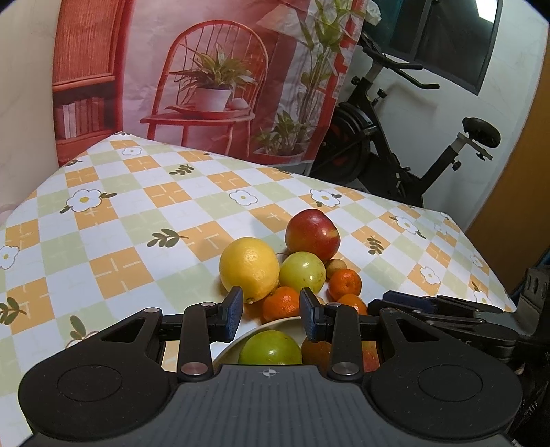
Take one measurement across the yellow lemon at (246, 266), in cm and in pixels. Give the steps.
Actual size ≈ 5.5 cm
Opposite edges: (223, 251), (276, 285)
Apparent size = √((276 − 223)² + (285 − 251)²) = 63 px
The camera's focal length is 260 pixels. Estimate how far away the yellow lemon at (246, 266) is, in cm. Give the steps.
Distance from the camera = focal length × actual size / apparent size = 260 × 5.5 / 63 = 22.7 cm
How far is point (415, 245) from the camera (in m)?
0.406
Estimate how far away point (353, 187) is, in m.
1.465
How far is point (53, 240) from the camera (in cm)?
22.0
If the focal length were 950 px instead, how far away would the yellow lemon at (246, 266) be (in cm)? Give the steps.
Distance from the camera = focal length × actual size / apparent size = 950 × 5.5 / 63 = 82.9 cm
